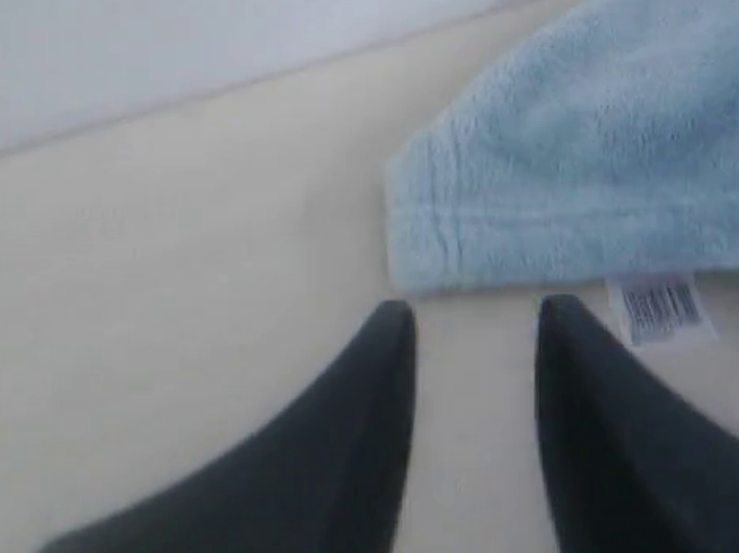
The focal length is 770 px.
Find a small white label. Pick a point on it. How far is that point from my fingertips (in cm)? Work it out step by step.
Where the fingertips would meet: at (487, 389), depth ≈ 12.0 cm
Small white label: at (659, 308), depth ≈ 23.7 cm
Ahead = object depth − fingertip depth = 23.7 − 12.0 = 11.7 cm
Right of the fingertips ≈ 5.4 cm
Down from the fingertips ≈ 0.7 cm
Distance = √(ahead² + right² + down²) = √(11.7² + 5.4² + 0.7²) = 12.9 cm
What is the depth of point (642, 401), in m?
0.09
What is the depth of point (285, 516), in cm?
6.0
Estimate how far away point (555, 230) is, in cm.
23.2
